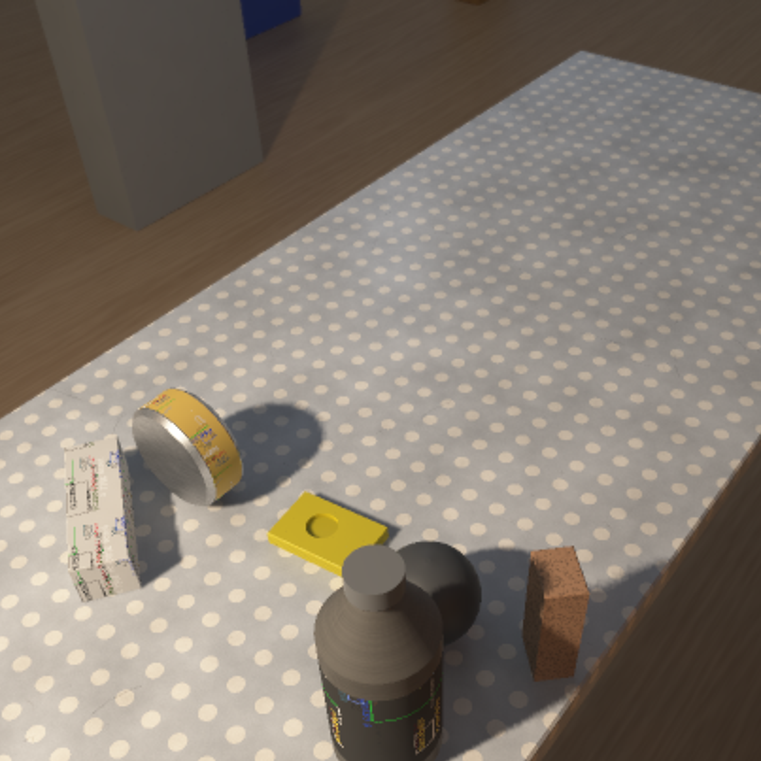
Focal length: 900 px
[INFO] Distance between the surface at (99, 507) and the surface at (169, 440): 6.7 cm
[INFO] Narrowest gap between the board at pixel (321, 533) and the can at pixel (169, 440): 4.2 cm
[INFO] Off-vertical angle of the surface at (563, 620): 0 degrees
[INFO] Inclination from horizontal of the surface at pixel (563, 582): 0 degrees
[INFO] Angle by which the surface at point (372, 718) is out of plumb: 0 degrees
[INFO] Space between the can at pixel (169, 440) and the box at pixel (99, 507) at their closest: 1.3 cm
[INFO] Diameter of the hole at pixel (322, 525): 2.3 cm
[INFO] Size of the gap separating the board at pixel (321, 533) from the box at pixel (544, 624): 11.8 cm
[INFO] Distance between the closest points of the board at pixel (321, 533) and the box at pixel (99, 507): 9.1 cm
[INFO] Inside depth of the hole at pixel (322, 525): 0.4 cm
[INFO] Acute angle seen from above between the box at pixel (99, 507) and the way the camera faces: 13 degrees
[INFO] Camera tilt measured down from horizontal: 40 degrees
